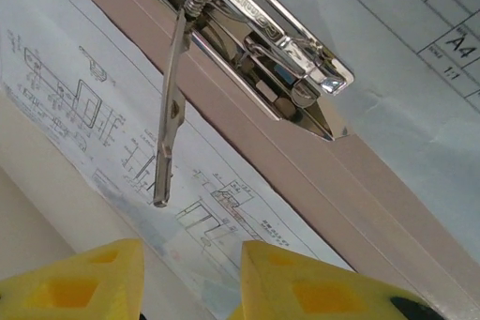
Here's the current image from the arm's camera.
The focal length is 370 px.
Prompt: Which is nearer the gripper: the drawing sheet at (69, 68), or the metal clip at (250, 36)?
Response: The metal clip is nearest.

